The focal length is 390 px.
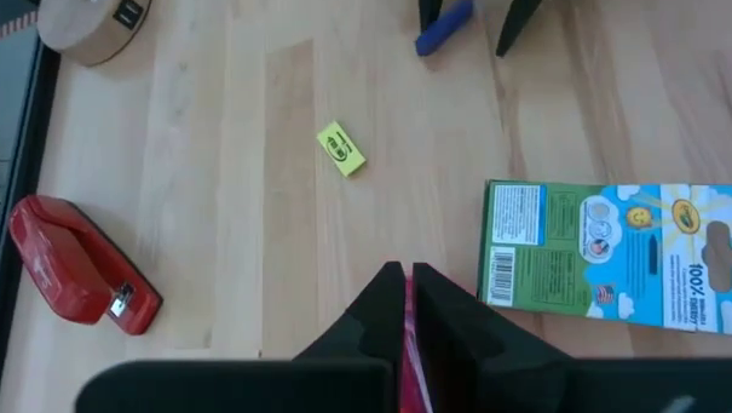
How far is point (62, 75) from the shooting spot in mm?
472

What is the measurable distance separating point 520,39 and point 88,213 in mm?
422

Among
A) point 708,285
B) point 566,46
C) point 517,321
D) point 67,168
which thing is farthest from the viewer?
point 67,168

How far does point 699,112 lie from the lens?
218mm

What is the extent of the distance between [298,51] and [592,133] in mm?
240

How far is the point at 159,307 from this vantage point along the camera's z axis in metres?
0.327

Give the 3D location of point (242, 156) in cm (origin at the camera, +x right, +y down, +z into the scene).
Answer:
(-10.5, -4.2, 33.6)

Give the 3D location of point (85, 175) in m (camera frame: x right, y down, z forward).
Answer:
(-0.293, -0.033, 0.411)

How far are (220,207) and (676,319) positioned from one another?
31.2 centimetres

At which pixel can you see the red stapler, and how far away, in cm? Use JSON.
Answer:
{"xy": [81, 261], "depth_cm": 31.9}

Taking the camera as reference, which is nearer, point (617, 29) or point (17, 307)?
point (617, 29)

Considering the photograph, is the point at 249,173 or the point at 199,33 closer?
the point at 249,173

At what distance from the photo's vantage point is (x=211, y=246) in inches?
12.78

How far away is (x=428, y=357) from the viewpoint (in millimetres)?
85

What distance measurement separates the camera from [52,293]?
0.290 meters

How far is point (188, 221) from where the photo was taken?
34.1 centimetres

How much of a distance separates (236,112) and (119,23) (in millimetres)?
197

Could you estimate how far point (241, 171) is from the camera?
0.333 m
